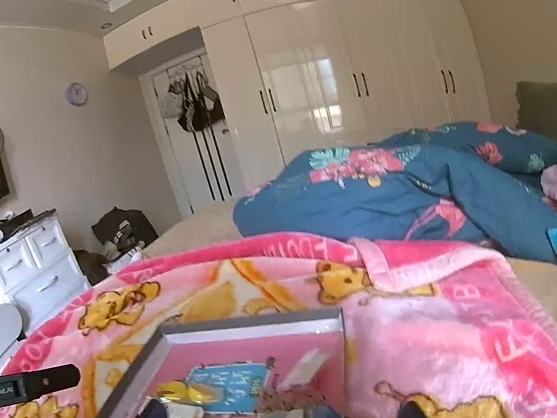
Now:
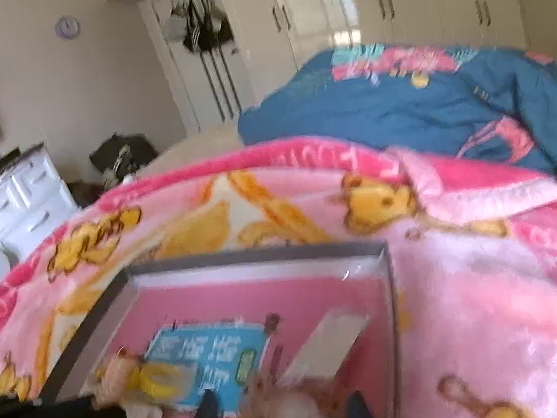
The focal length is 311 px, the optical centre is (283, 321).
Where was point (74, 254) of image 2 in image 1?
[104, 316]
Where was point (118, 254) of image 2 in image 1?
[145, 318]
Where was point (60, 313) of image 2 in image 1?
[99, 360]
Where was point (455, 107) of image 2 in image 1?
[402, 199]
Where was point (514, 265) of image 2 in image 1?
[432, 314]
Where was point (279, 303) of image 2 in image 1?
[274, 350]
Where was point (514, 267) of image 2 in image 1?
[431, 315]
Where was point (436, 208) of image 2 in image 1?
[380, 282]
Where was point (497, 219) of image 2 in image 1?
[427, 284]
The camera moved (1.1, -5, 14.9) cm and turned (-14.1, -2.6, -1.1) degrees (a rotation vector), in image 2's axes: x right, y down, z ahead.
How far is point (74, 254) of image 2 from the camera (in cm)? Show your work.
Same point in image 1: (104, 316)
Lens distortion: too large to triangulate
Estimated depth ≈ 49.3 cm
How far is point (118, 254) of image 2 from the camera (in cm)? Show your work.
Same point in image 1: (145, 318)
Lens distortion: too large to triangulate
Estimated depth ≈ 45.6 cm
